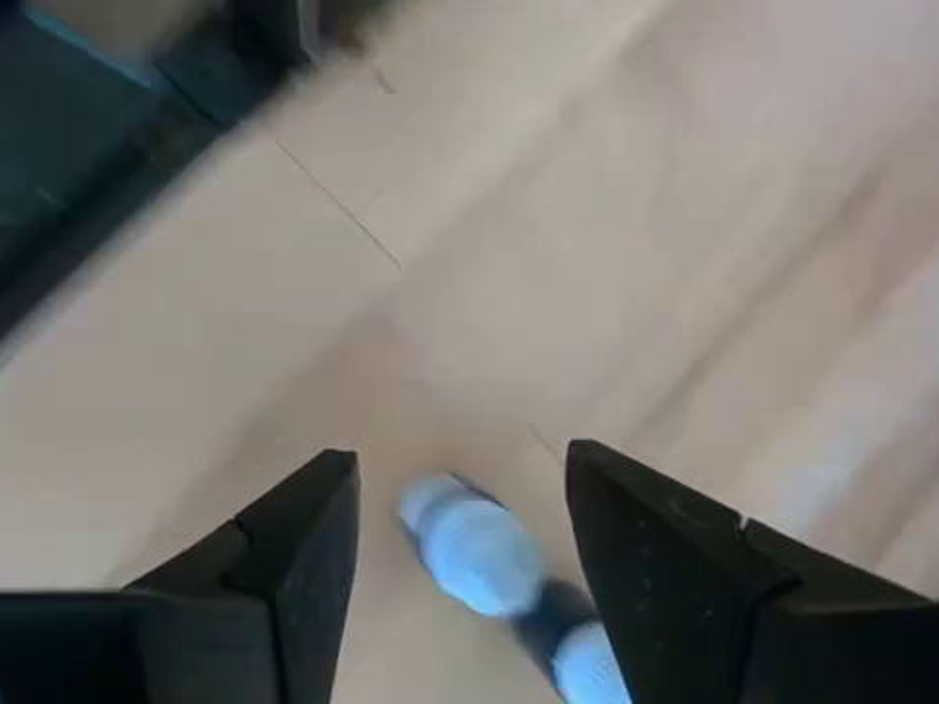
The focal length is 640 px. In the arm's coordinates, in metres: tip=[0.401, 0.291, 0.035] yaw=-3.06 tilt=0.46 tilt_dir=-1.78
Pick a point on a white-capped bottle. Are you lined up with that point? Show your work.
White-capped bottle: at (470, 544)
Going straight down, the gripper lands at: (433, 450)
Gap right in the picture ~ 0.000 m
Gap up in the picture ~ -0.014 m
Picture right, in the arm's axes = (cos(yaw), sin(yaw)) = (cos(-3.06), sin(-3.06)) = (-0.997, -0.082)
Picture up, in the arm's axes = (-sin(yaw), cos(yaw)) = (0.082, -0.997)
Move = gap right * picture right + gap up * picture up = 0.000 * (-0.997, -0.082) + (-0.014) * (0.082, -0.997) = (-0.001, 0.014) m
Target = tip + move = (0.401, 0.291) + (-0.001, 0.014) = (0.400, 0.305) m
Length of the move = sqrt((-0.001)**2 + 0.014**2) = 0.014 m
Lined up (within 0.02 m)? 0.014 < 0.02, so yes
